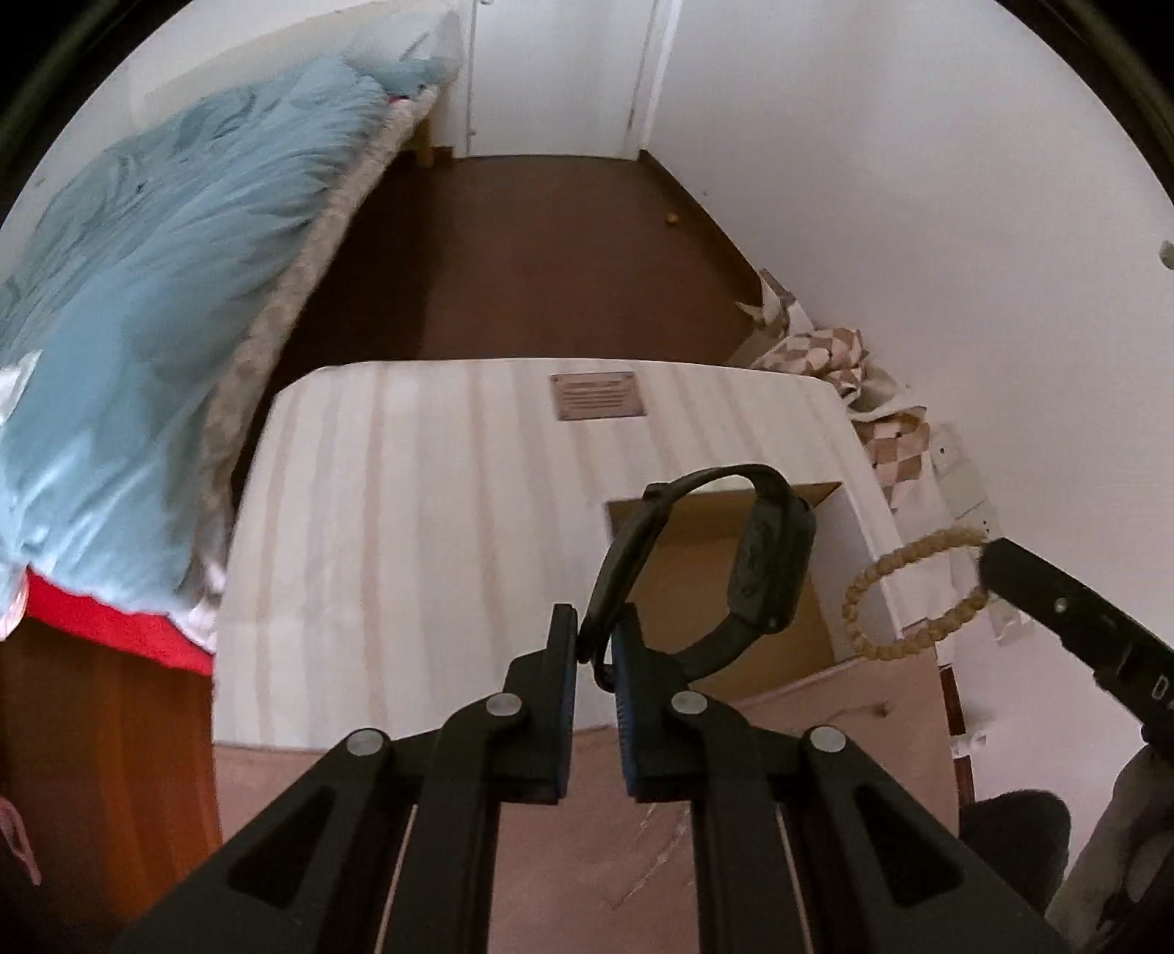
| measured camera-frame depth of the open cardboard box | 30 cm |
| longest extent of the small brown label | 7 cm |
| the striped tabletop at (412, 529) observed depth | 29 cm |
